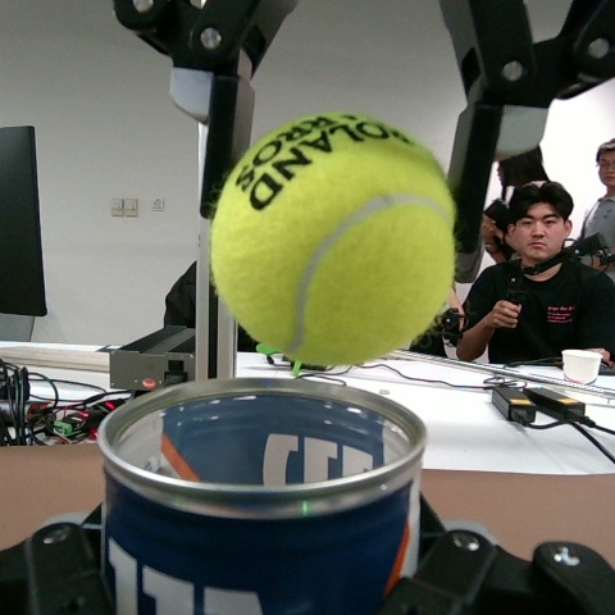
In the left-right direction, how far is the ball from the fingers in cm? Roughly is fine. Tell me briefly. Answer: 2 centimeters to the right or so.
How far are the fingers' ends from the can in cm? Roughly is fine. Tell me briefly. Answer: About 9 centimeters from the can.
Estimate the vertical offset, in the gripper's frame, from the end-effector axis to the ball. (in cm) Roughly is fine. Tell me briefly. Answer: That's 8 centimeters up, gripper frame.
